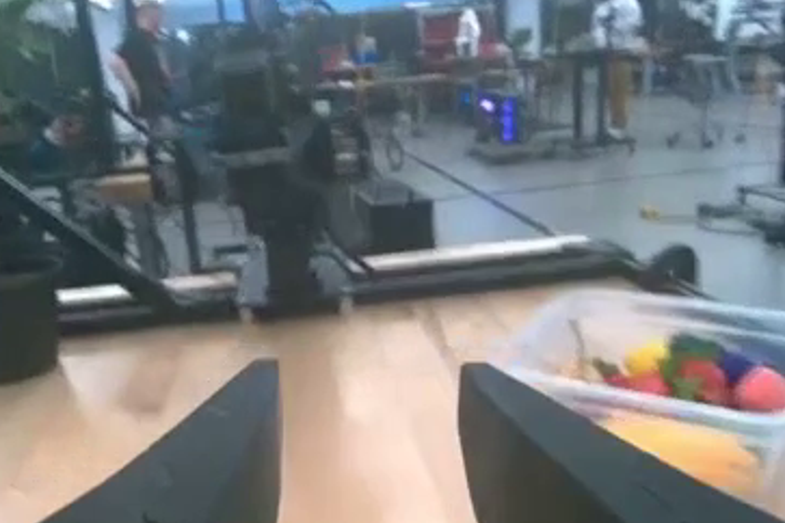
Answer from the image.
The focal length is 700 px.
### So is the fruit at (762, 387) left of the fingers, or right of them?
right

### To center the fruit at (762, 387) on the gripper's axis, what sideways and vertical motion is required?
right: 10.5 inches / down: 6.1 inches

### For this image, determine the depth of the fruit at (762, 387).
16.8 inches

